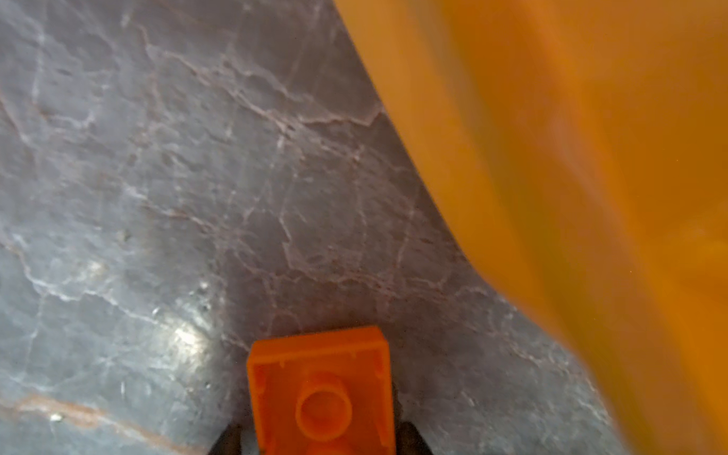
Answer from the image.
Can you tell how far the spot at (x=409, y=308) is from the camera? Estimated at 3.7 in.
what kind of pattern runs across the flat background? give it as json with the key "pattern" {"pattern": "irregular pale veins"}
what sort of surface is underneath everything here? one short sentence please it's a shiny grey surface that looks like marble.
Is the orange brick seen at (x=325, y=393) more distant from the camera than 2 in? Yes
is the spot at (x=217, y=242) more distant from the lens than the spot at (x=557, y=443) No
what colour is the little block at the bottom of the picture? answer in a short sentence the little block is orange.
